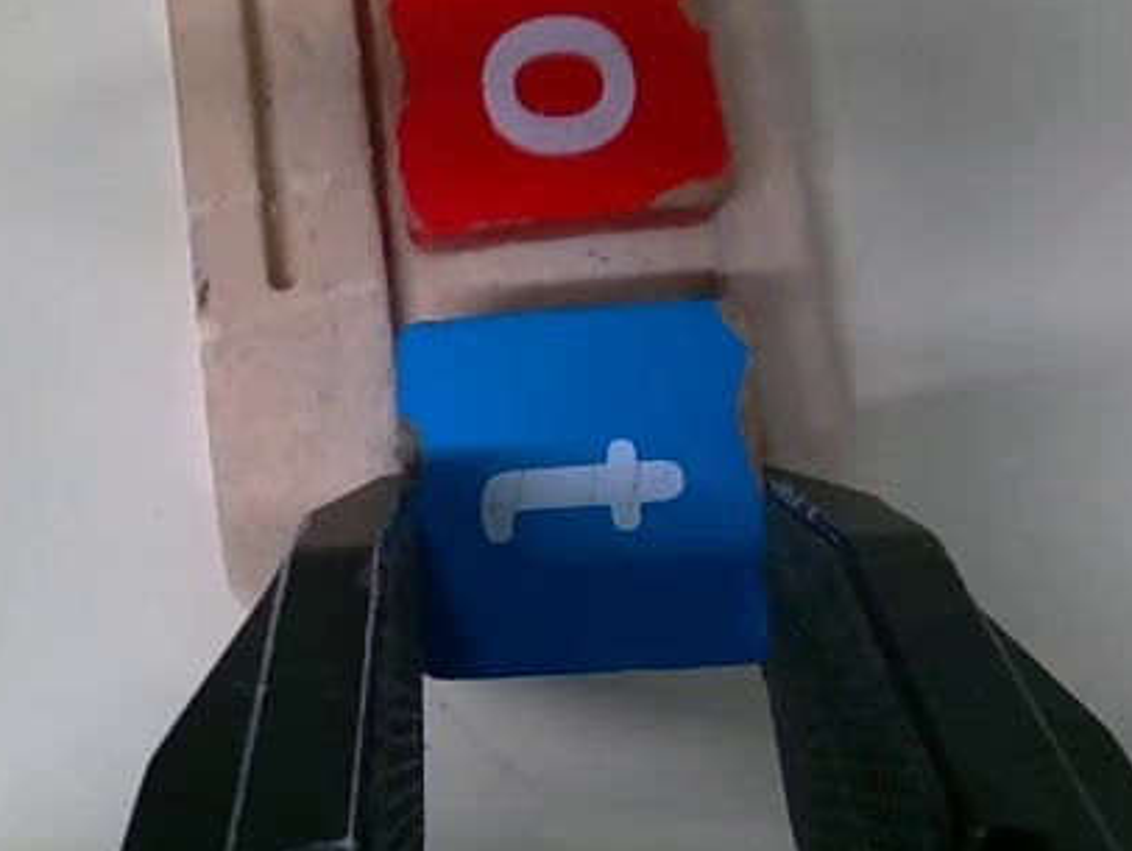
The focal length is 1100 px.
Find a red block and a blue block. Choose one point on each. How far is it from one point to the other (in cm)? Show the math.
Red block: pixel (564, 107), depth ≈ 10.6 cm
Blue block: pixel (589, 511), depth ≈ 9.3 cm
Offset in the image plane ≈ 3.8 cm
Depth offset = 10.6 − 9.3 = 1.3 cm
Straight-line distance = √(offset in the image plane² + depth offset²) = √(3.8² + 1.3²) = 4.0 cm
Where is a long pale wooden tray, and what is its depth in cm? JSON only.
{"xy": [305, 283], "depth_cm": 11.2}
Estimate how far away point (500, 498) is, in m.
0.09
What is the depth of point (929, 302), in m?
0.12
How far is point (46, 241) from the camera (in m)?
0.12
